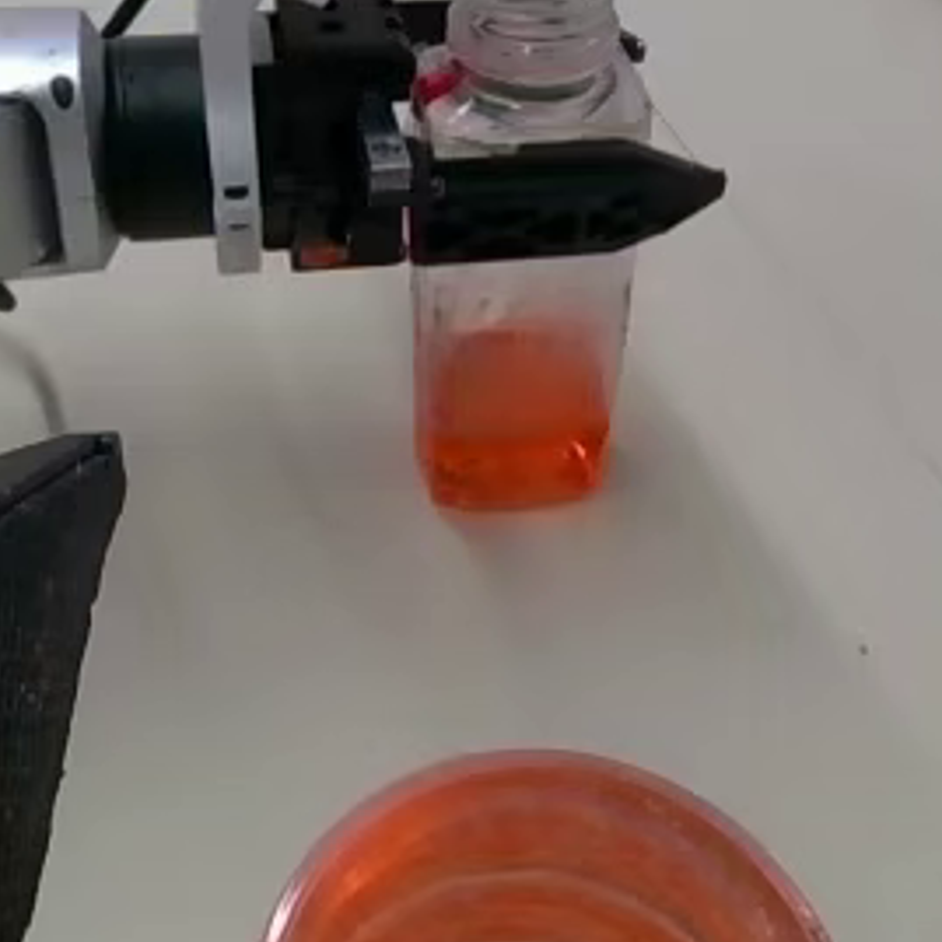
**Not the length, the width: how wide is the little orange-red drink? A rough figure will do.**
2 inches

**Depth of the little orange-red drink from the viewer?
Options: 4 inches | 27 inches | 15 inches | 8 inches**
15 inches

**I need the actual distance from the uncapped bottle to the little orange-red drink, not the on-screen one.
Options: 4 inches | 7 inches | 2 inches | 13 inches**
2 inches

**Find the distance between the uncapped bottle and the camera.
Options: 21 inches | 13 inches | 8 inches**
13 inches

